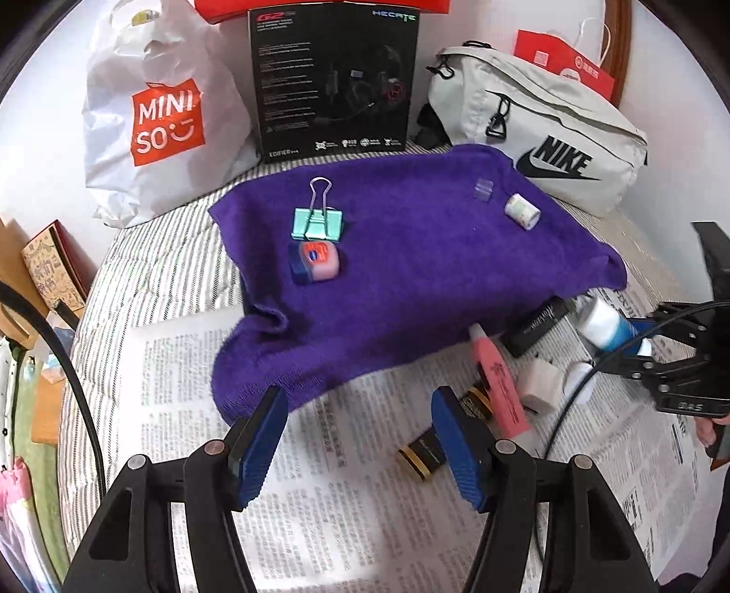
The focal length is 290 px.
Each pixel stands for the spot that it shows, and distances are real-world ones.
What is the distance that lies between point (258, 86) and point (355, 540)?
435mm

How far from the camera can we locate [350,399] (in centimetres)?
16.0

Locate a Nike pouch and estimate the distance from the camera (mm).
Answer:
[549, 136], 282 mm

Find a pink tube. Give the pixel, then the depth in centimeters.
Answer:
(501, 381), 14.6 centimeters

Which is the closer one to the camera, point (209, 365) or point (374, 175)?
point (209, 365)

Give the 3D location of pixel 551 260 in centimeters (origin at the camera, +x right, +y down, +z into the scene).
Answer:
(18.9, -4.0, 24.2)

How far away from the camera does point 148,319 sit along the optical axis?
7.46 inches

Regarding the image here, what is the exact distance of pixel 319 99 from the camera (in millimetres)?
301

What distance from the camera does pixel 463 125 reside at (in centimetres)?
33.1

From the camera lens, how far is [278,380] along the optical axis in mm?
132

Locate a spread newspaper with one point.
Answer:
(318, 497)

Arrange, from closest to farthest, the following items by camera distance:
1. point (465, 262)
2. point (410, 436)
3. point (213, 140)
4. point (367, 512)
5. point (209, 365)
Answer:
point (367, 512) → point (410, 436) → point (209, 365) → point (465, 262) → point (213, 140)

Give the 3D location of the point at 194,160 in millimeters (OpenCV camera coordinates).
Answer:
(-188, -156, 249)

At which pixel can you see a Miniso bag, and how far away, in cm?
[166, 118], 19.0 cm

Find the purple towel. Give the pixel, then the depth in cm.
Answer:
[410, 275], 21.7 cm

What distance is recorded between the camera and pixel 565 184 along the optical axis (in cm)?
31.7

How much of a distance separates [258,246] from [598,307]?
27.4 centimetres

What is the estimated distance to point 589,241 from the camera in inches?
8.91

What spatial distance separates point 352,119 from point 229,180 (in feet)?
0.599

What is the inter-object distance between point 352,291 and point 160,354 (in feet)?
0.502

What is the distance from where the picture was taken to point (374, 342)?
0.147 m

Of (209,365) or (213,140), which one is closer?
(209,365)
